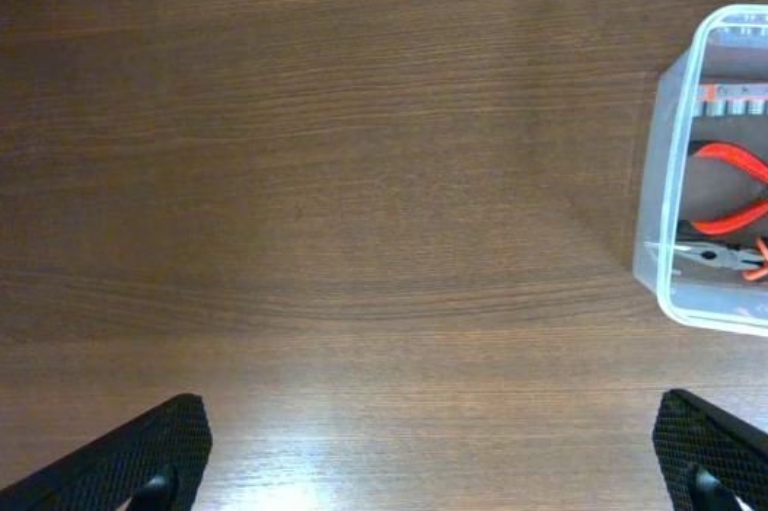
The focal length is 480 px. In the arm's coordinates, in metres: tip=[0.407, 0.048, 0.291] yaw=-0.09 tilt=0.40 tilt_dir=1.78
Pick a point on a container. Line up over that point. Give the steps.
Container: pixel (759, 42)
Where the gripper would land: (480, 265)
Gap right in the picture: about 0.183 m
Gap up in the picture: about 0.157 m
Picture right, in the arm's axes = (cos(yaw), sin(yaw)) = (cos(-0.09), sin(-0.09)) = (0.996, -0.090)
Picture up, in the arm's axes = (-sin(yaw), cos(yaw)) = (0.090, 0.996)
Move = gap right * picture right + gap up * picture up = 0.183 * (0.996, -0.090) + 0.157 * (0.090, 0.996) = (0.196, 0.140) m
Goal = tip + move = (0.407, 0.048) + (0.196, 0.140) = (0.603, 0.188) m
Length of the move = sqrt(0.196^2 + 0.140^2) = 0.241 m
Lined up before moving (within 0.02 m)? 0.241 >= 0.02, so no
